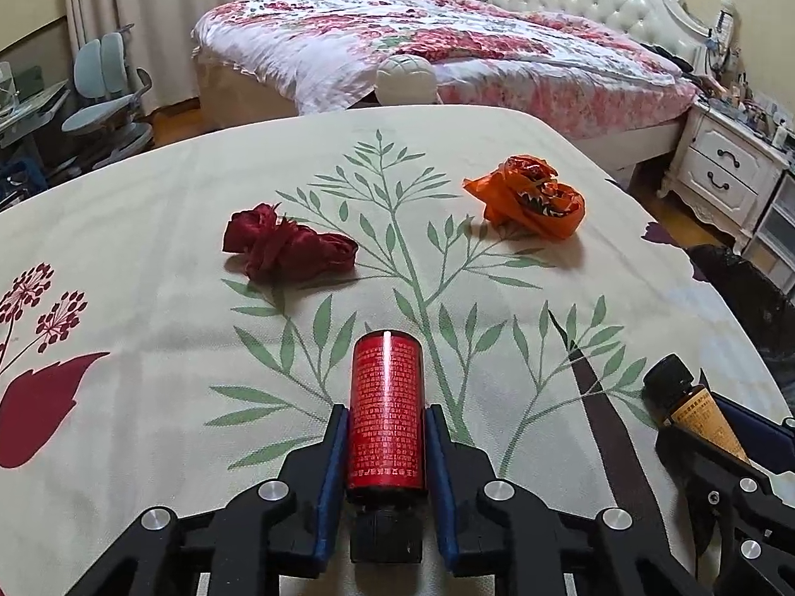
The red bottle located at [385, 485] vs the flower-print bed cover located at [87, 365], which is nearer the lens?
The red bottle sits closer.

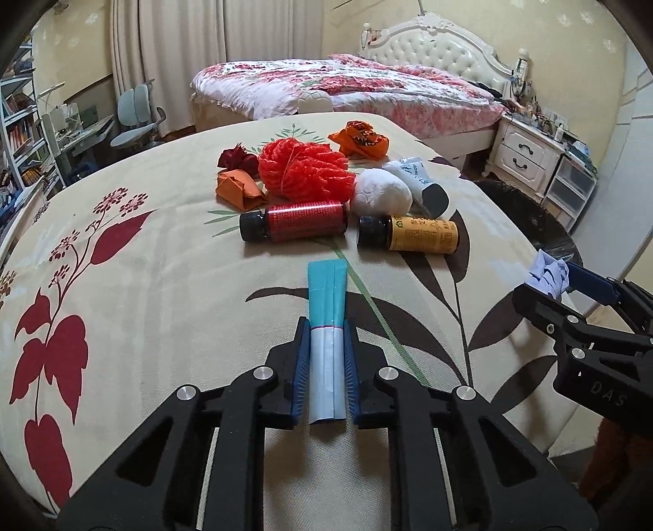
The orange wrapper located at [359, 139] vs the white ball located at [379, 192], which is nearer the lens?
The white ball sits closer.

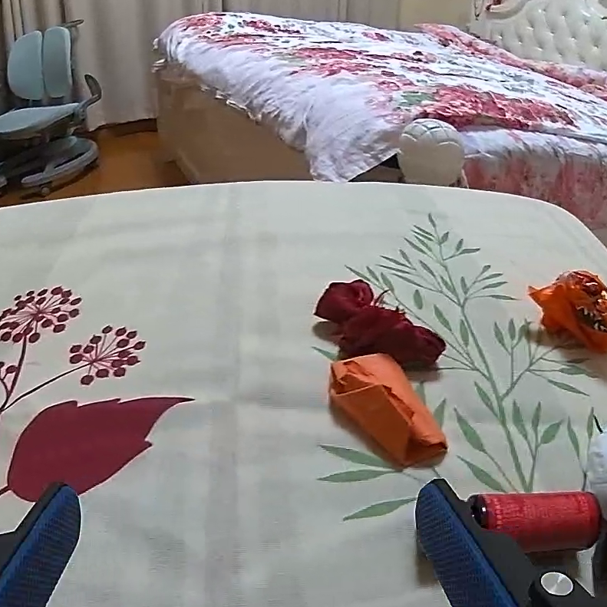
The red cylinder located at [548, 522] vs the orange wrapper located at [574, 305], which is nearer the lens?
The red cylinder sits closer.

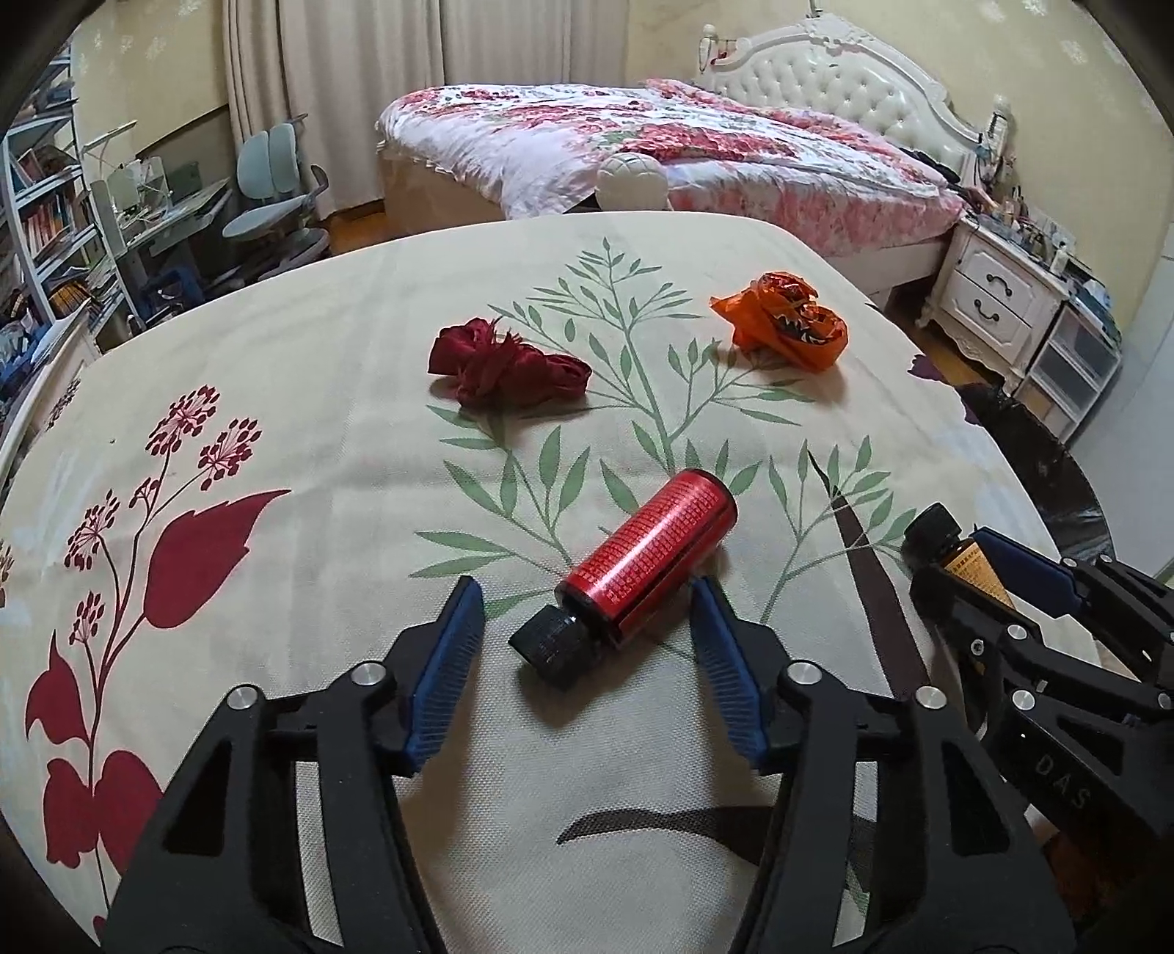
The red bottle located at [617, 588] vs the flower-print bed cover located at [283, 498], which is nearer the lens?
The red bottle sits closer.

